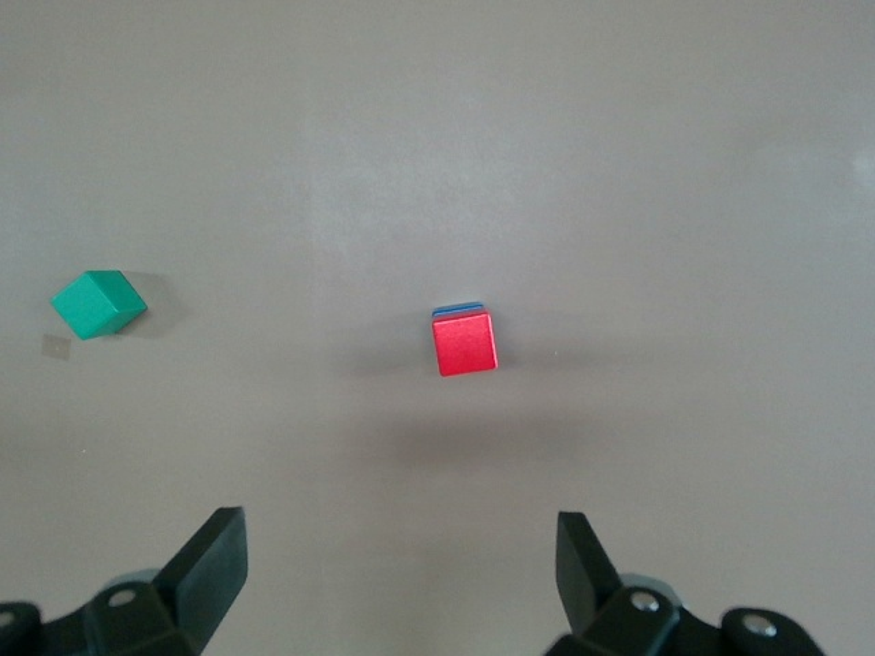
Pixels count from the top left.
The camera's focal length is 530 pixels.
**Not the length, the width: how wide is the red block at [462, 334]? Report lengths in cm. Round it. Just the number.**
5

